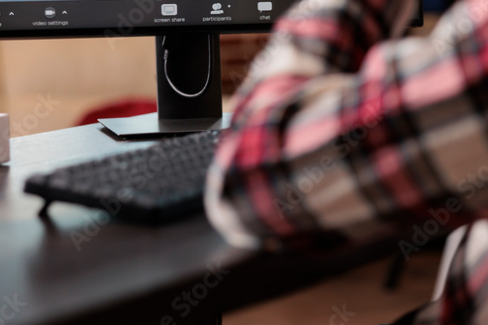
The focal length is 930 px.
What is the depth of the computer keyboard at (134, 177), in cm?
77.1
